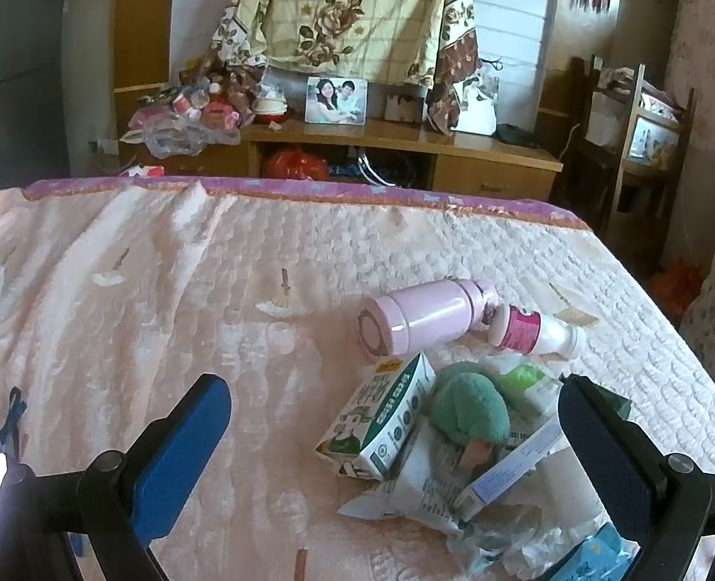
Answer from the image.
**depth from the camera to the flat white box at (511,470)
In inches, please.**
8.7 in

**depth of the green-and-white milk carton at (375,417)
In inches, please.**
10.9 in

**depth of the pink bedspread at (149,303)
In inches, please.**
17.2 in

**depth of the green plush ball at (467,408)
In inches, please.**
10.8 in

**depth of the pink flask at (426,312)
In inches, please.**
14.6 in

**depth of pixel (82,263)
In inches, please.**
18.4 in

